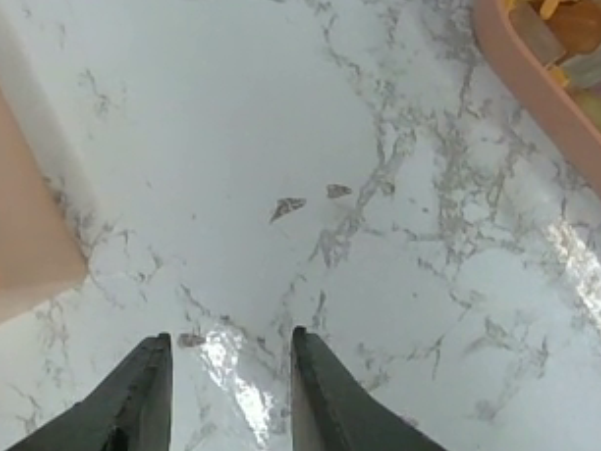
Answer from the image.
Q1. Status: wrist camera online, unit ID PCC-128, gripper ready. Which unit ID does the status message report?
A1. Unit ID PCC-128

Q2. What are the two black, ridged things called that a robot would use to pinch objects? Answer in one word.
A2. Fingers

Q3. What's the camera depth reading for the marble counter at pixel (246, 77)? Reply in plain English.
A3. Estimated at 29.5 centimetres.

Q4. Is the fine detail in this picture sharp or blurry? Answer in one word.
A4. Blurry

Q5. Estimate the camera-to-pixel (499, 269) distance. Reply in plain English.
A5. Around 29.2 centimetres.

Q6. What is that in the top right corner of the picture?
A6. It is a peach-coloured container with some yellow, grey and brown items inside.

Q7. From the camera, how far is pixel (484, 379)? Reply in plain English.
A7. Pixel (484, 379) sits about 29.0 centimetres away.

